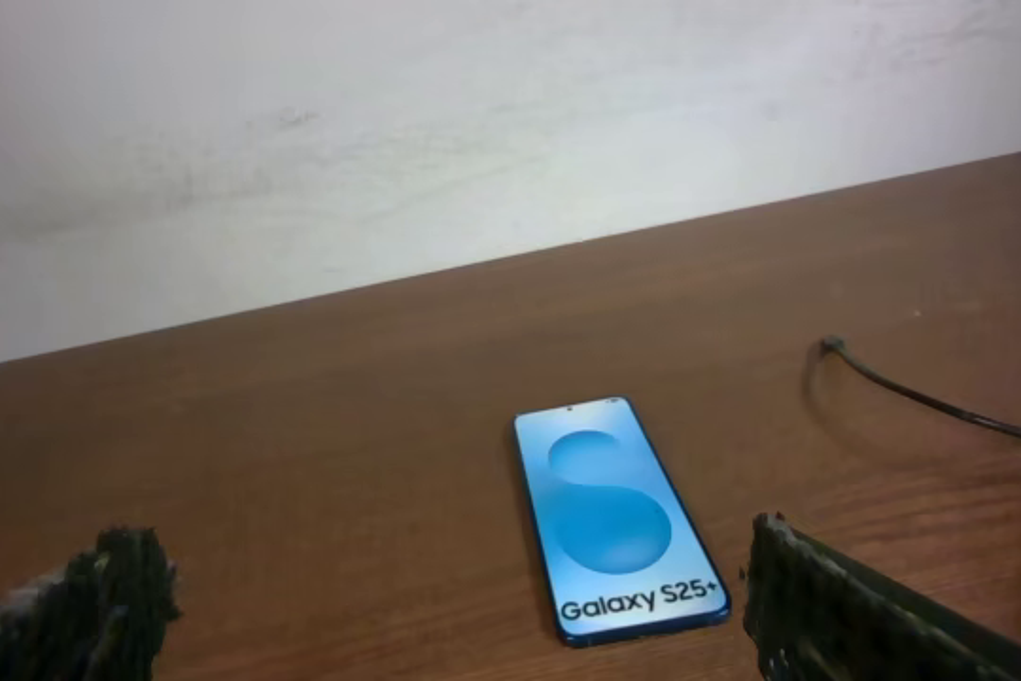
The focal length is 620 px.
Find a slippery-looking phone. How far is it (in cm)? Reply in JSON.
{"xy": [636, 583], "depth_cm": 27.7}
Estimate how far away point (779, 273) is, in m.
0.519
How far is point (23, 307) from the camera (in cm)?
59.0
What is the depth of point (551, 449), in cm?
36.3
